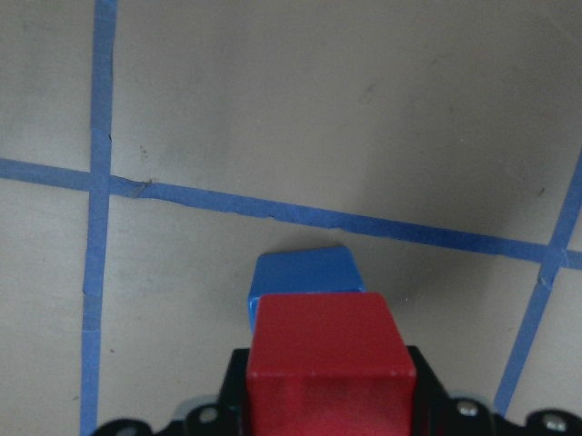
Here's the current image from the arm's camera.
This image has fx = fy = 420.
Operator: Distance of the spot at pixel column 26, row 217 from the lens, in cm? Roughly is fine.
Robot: Around 21 centimetres
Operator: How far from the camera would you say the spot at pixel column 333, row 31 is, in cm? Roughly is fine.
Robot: Around 19 centimetres
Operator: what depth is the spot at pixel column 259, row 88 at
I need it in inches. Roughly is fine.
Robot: Around 8 inches
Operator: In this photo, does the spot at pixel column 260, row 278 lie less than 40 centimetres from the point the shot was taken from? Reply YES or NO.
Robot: YES
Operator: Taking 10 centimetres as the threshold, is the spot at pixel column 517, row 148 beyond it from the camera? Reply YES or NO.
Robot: YES
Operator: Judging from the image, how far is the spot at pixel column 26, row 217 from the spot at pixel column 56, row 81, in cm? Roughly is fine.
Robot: Around 7 centimetres
